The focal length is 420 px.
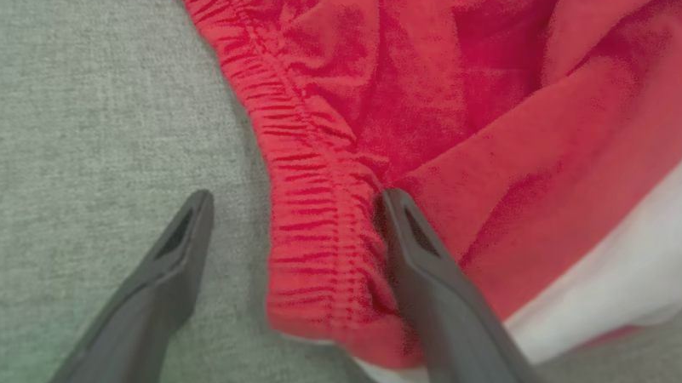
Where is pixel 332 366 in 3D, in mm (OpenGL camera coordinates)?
(-2, -39, -93)

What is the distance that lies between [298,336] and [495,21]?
0.13m

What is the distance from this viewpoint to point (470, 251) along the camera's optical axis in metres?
0.11

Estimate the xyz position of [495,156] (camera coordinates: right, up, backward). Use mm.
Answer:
(42, 10, -119)

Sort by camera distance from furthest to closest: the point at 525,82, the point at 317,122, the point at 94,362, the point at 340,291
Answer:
the point at 525,82 > the point at 317,122 > the point at 340,291 > the point at 94,362

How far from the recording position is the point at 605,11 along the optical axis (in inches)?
5.00

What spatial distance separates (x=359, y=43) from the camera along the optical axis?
0.398 ft

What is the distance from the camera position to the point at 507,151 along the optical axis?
0.393 feet

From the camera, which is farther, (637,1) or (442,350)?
(637,1)

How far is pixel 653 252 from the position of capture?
0.340 ft

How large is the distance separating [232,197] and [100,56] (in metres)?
0.06

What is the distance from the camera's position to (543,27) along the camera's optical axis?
0.15 m

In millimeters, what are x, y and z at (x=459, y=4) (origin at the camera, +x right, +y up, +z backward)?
(40, 64, -146)

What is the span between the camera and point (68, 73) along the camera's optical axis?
11.1cm

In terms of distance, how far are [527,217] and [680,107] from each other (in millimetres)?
51

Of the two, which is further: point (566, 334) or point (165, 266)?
point (566, 334)

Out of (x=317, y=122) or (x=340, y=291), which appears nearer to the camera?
(x=340, y=291)

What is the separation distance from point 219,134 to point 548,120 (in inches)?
3.68

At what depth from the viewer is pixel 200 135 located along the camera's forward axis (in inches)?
4.43

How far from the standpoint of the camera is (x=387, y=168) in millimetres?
120

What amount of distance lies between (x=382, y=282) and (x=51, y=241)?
0.08 metres

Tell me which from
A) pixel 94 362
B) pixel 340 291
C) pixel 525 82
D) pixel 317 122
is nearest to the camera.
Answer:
pixel 94 362
